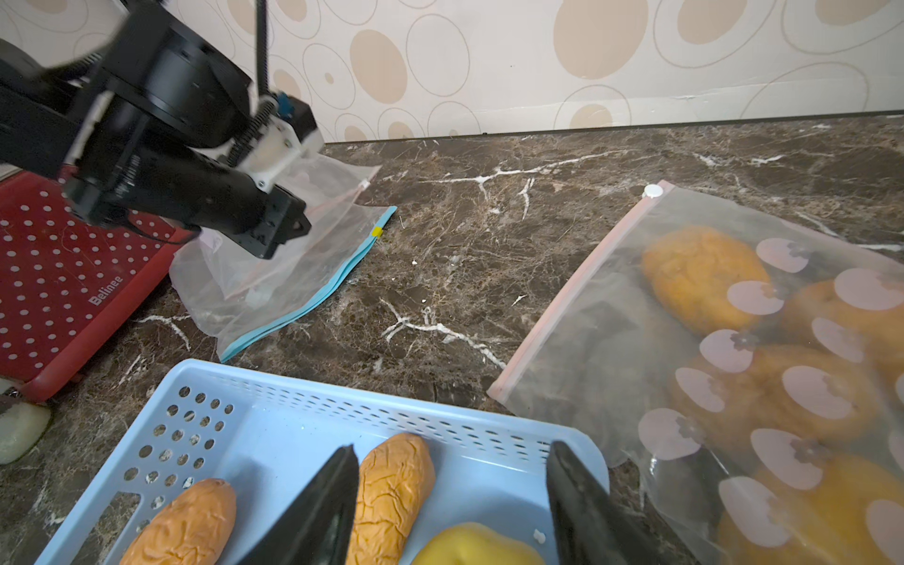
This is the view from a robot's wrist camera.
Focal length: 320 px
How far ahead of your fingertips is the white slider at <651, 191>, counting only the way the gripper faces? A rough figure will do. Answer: 24cm.
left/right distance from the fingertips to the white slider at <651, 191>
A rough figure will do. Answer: 19cm to the right.
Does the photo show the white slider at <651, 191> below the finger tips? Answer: No.
